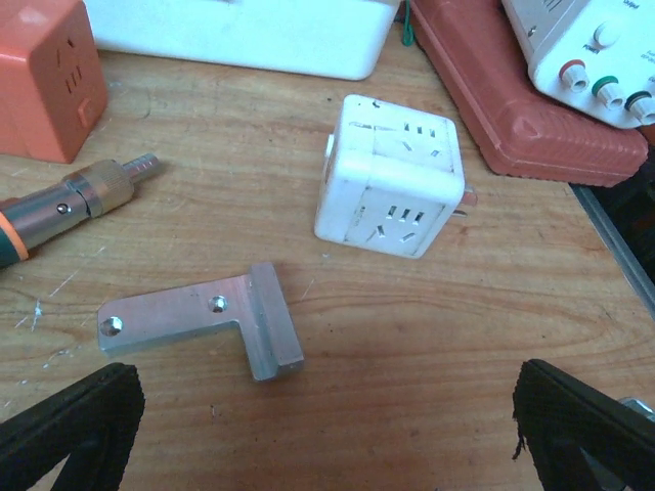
In this image, the depth of the spot at 549,161 is roughly 26.2 centimetres.
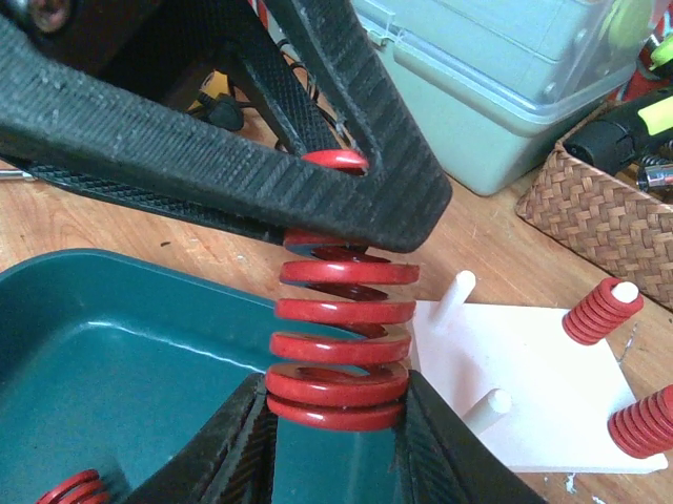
In this image, the depth of the spot at 150,61 is roughly 9.6 centimetres.
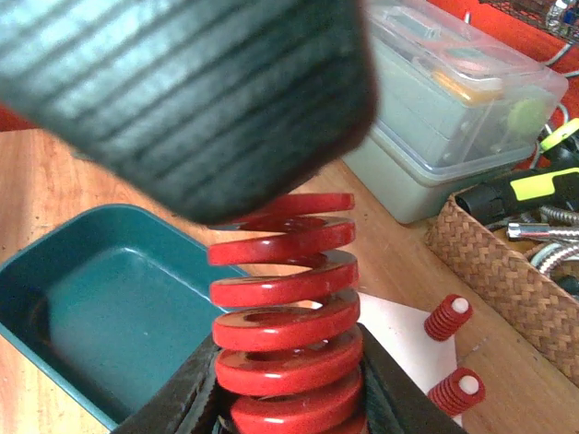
In this image, the depth of the spot at 388,328 is roughly 39.1 centimetres.
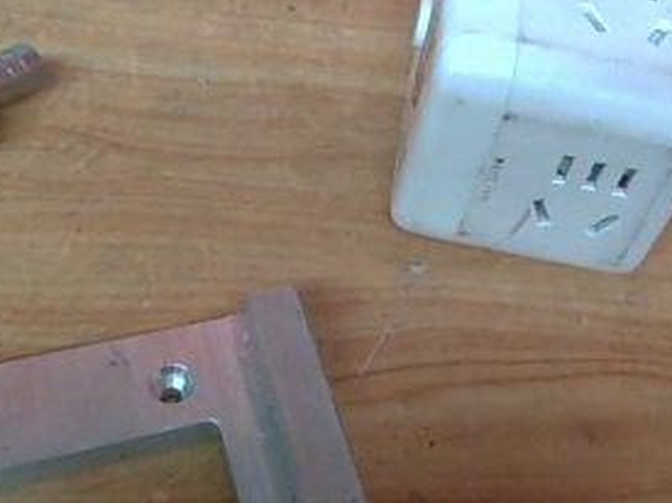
In this image, the depth of the spot at 477,172 is roughly 19.2 centimetres.
